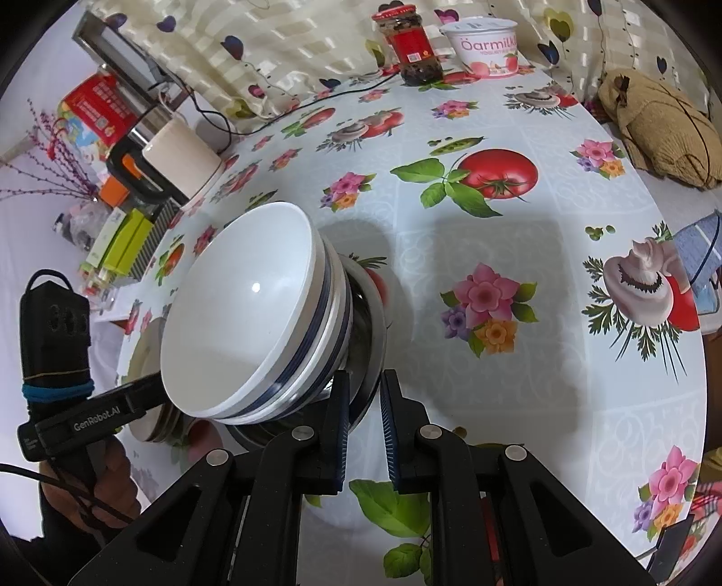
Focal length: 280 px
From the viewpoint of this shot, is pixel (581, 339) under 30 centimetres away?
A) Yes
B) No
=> A
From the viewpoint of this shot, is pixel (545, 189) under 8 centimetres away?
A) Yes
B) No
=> B
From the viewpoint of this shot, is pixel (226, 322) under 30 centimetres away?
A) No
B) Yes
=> B
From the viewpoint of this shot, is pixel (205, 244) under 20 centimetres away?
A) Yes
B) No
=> B
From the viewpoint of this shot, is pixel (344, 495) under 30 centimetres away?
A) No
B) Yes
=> B
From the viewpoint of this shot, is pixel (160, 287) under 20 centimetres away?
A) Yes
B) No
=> B
